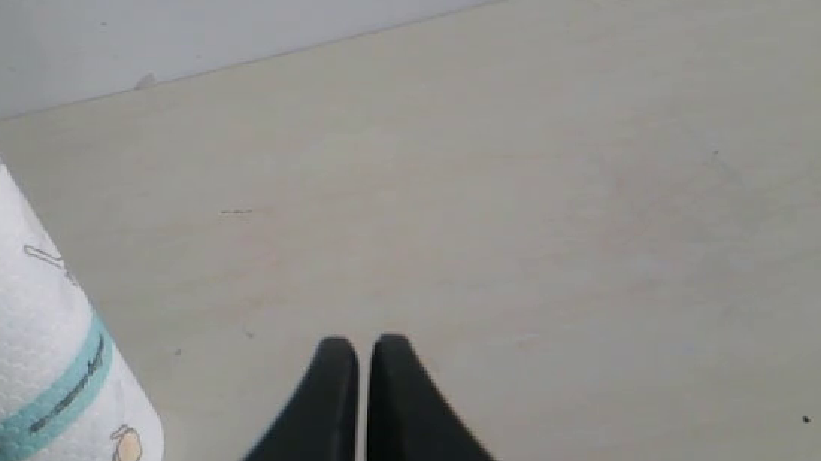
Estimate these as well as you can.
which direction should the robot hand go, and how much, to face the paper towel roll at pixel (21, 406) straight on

124 mm left and 95 mm down

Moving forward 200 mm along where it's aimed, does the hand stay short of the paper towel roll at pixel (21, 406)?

Nope

